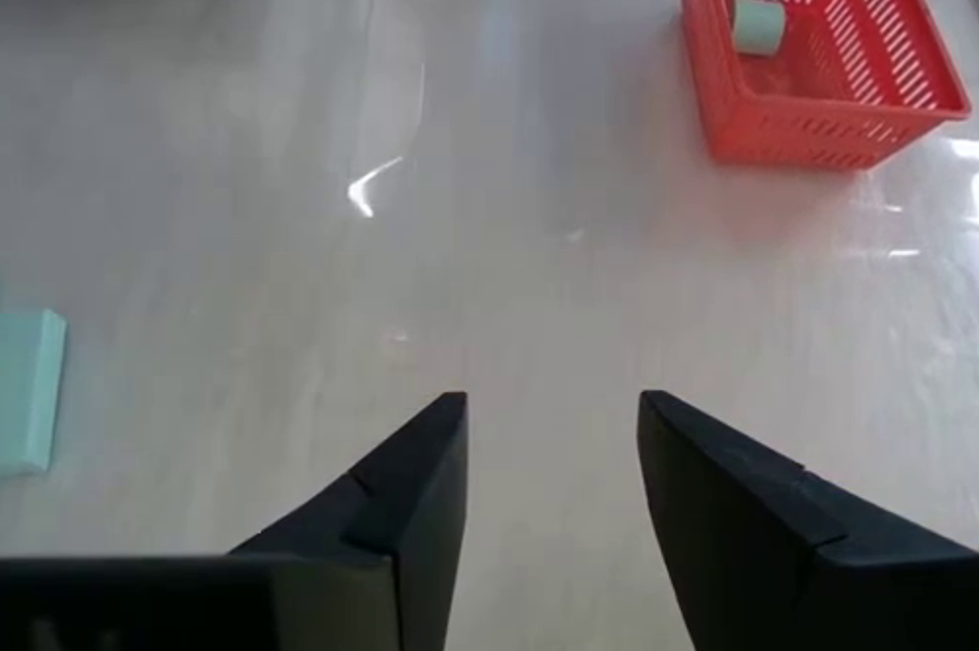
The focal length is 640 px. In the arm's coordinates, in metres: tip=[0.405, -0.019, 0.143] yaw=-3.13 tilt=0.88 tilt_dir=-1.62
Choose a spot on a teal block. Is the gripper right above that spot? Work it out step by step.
Teal block: pixel (4, 397)
Spot straight below the gripper: (505, 557)
Error right in the image ≈ -0.181 m
Error up in the image ≈ 0.047 m
Image right, in the arm's axes = (cos(yaw), sin(yaw)) = (cos(-3.13), sin(-3.13)) = (-1.000, -0.012)
Image up, in the arm's axes = (-sin(yaw), cos(yaw)) = (0.012, -1.000)
Move = error right × image right + error up × image up = -0.181 × (-1.000, -0.012) + 0.047 × (0.012, -1.000) = (0.182, -0.045) m
New position = tip + move = (0.405, -0.019) + (0.182, -0.045) = (0.587, -0.064) m
Distance to move = √(0.182² + (-0.045)²) = 0.187 m
Lined up (within 0.02 m)? 0.187 ≥ 0.02, so no
